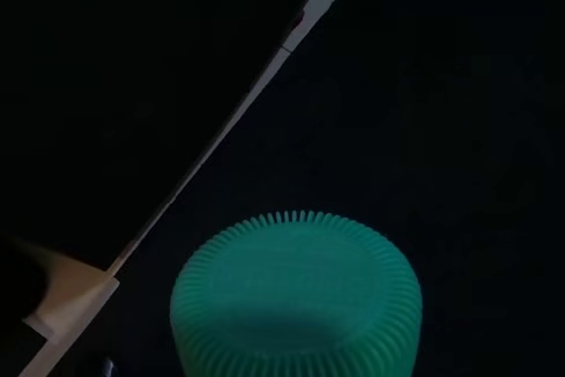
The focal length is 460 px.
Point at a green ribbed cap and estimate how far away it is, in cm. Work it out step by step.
Location: (297, 305)
Endpoints: (173, 334), (418, 334)
Span in pixels = 418 - 173 = 245 px
Real span ~ 3.6 cm
Depth = focal length * real span / span in pixels = 460 * 3.6 / 245 = 6.8 cm
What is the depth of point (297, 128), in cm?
62.7
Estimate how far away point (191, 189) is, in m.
0.625
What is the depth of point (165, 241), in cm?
61.8
